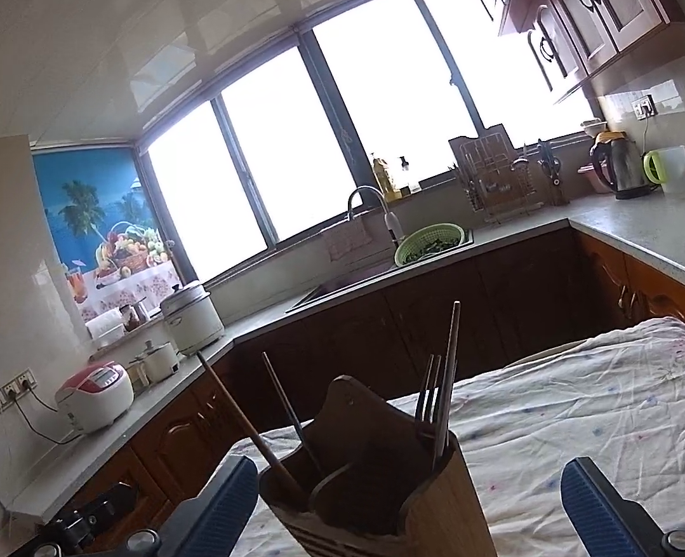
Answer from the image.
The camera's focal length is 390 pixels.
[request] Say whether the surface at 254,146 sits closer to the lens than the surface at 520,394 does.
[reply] no
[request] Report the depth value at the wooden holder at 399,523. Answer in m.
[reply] approx. 0.17 m
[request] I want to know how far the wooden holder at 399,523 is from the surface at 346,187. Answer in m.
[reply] approx. 2.10 m
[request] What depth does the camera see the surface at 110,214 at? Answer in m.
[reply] approx. 2.08 m
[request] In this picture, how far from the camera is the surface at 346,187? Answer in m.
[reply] approx. 2.16 m
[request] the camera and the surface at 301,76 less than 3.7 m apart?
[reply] yes
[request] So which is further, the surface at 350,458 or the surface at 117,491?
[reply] the surface at 350,458
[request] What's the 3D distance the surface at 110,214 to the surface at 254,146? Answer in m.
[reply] approx. 0.97 m
